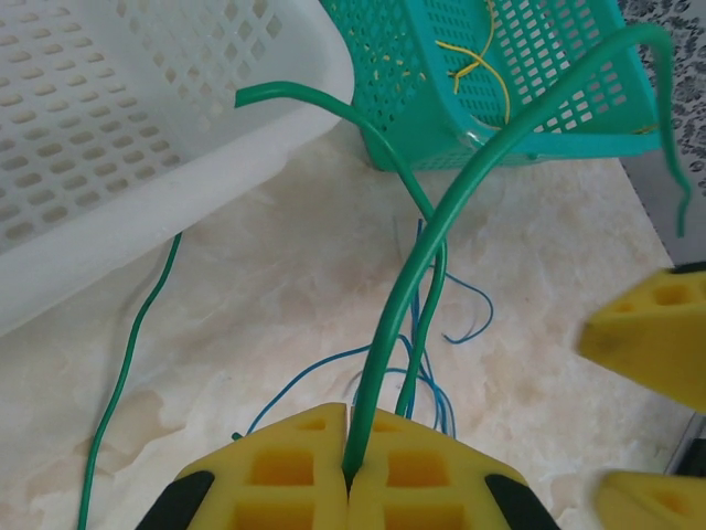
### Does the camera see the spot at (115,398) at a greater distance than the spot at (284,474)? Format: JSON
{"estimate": true}

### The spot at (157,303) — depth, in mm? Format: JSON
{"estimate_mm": 218}

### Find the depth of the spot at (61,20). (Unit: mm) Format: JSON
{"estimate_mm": 225}

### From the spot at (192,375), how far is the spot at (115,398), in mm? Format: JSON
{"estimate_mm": 36}

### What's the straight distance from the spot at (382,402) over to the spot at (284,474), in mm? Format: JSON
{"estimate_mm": 203}

